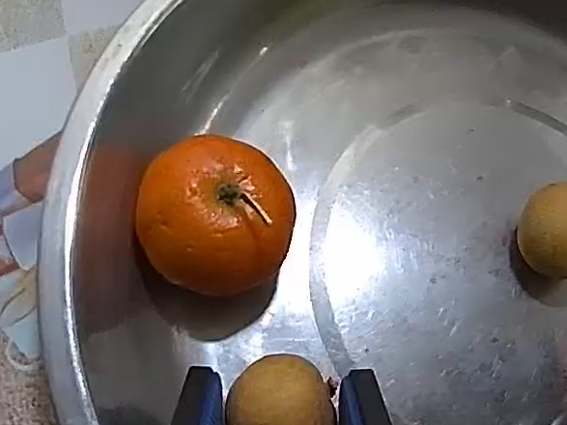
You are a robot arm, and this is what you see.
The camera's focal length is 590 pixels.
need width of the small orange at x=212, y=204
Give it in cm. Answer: 3.4
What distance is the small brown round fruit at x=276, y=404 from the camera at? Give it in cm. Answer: 11.3
